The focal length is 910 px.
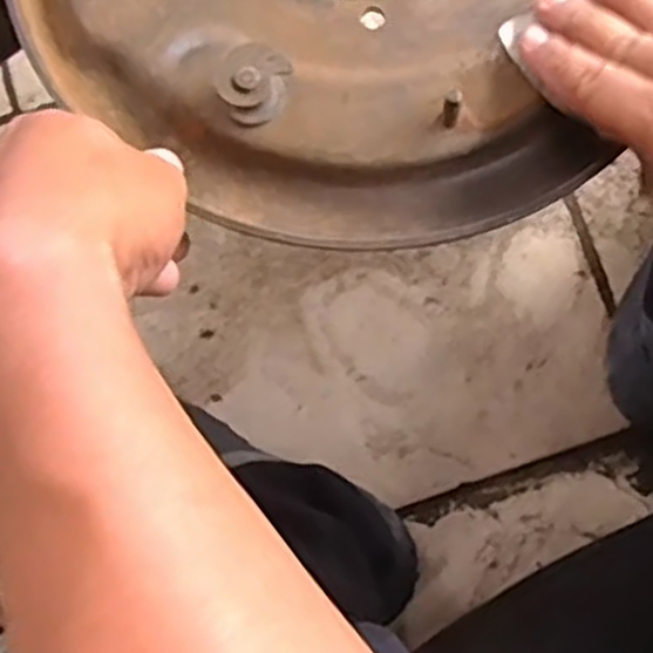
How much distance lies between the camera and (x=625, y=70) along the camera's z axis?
32.2 cm

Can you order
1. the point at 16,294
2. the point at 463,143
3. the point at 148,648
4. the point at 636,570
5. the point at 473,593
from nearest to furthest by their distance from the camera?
the point at 148,648 → the point at 16,294 → the point at 463,143 → the point at 636,570 → the point at 473,593

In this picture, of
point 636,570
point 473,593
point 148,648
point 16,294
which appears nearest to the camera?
point 148,648

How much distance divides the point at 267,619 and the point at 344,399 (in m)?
0.50

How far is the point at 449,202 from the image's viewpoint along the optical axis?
0.36 m

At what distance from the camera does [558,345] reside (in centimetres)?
70.3

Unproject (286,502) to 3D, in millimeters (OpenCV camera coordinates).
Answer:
(-23, 106, 560)

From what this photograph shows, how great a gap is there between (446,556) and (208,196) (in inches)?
16.27

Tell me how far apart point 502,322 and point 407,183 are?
0.36 m

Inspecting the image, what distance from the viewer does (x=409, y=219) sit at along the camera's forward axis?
365 mm

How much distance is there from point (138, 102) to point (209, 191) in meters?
0.05

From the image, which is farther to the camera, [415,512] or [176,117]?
[415,512]

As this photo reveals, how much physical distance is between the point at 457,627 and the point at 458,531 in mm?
198

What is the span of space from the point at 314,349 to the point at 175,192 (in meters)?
0.42

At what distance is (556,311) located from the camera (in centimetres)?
70.7

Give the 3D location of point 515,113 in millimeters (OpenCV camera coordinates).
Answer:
(76, -86, 358)

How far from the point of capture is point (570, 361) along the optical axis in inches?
27.58

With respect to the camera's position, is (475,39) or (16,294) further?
(475,39)

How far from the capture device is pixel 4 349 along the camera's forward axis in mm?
231

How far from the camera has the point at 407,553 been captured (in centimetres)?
64.9

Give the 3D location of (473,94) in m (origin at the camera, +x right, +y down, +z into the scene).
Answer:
(0.059, -0.094, 0.359)

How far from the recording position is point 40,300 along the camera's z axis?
0.24 meters
